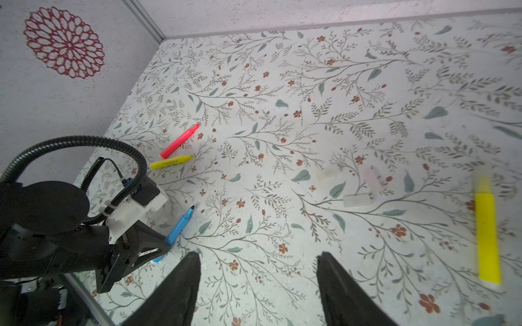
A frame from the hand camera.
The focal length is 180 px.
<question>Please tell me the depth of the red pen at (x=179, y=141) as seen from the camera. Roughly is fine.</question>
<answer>45 centimeters</answer>
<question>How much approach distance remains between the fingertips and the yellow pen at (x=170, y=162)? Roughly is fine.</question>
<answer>32 centimeters</answer>
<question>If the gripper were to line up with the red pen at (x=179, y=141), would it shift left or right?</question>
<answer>left</answer>
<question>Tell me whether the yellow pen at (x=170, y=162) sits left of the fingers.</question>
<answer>yep</answer>
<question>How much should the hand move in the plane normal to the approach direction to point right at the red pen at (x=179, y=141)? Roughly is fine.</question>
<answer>left by 19 centimeters, down by 8 centimeters</answer>
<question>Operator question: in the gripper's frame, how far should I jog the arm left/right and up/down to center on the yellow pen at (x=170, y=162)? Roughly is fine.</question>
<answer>left by 21 centimeters, down by 11 centimeters</answer>
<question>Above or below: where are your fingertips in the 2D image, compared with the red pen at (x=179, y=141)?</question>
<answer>below</answer>
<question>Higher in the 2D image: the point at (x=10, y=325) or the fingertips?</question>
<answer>the fingertips</answer>
